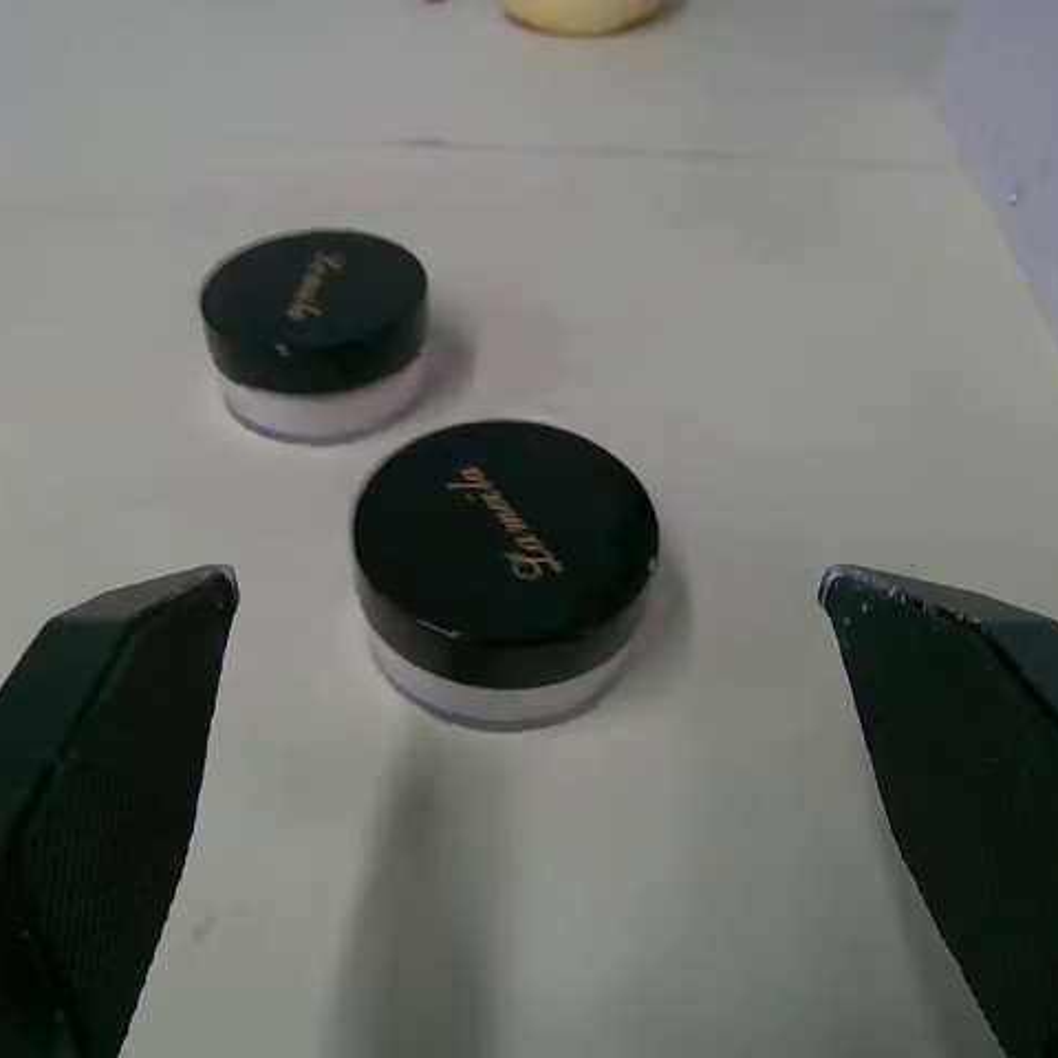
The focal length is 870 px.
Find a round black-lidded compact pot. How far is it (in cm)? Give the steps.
Pixel: (503, 534)
Edge pixels: (505, 422), (505, 728)
Span in the image = 728 - 422 = 306 px
Physical span ≈ 5.8 cm
Distance from the camera = focal length × physical span / span in the image = 870 × 5.8 / 306 = 16.5 cm
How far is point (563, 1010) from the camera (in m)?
0.125
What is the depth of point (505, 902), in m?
0.137
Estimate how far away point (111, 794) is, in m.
0.067
